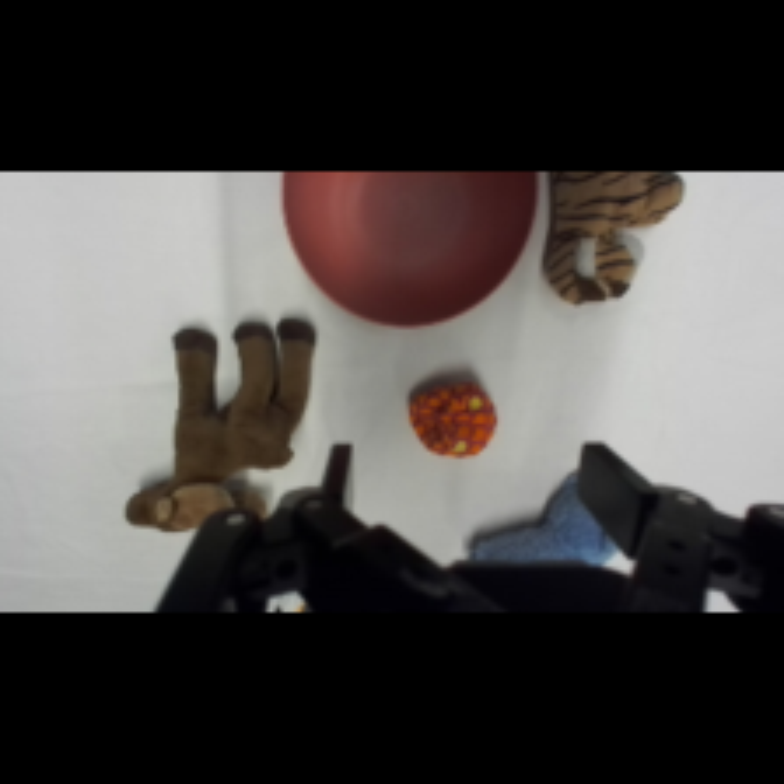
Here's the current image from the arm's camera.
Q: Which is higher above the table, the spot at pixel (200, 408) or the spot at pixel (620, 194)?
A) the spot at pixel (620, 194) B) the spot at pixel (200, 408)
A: A) the spot at pixel (620, 194)
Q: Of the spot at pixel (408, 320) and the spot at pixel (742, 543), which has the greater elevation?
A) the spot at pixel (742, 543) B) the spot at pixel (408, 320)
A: A) the spot at pixel (742, 543)
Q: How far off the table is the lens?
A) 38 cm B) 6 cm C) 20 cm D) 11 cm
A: A) 38 cm
